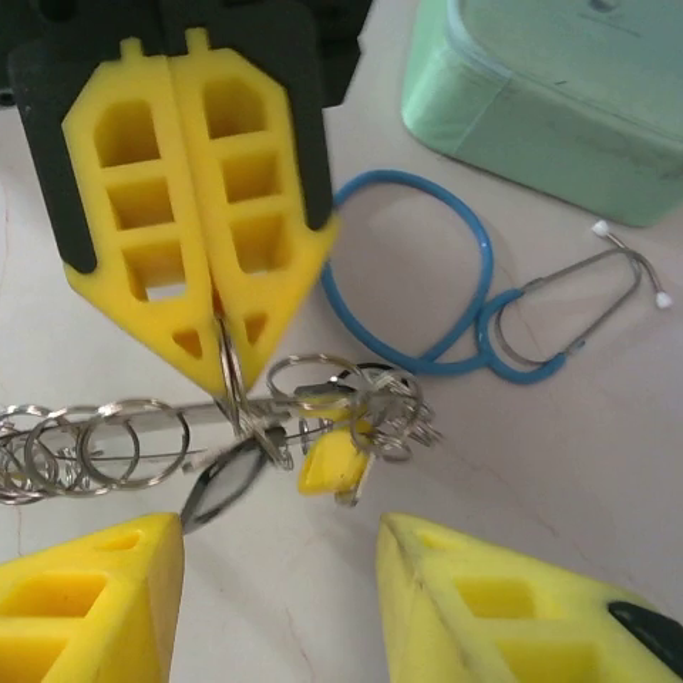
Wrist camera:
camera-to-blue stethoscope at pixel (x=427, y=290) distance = 39.9 centimeters
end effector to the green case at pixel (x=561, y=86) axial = 35.6 centimeters
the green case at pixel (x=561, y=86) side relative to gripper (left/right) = right
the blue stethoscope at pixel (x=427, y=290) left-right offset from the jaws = 10.6 centimeters right
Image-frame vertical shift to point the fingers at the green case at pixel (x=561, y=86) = up
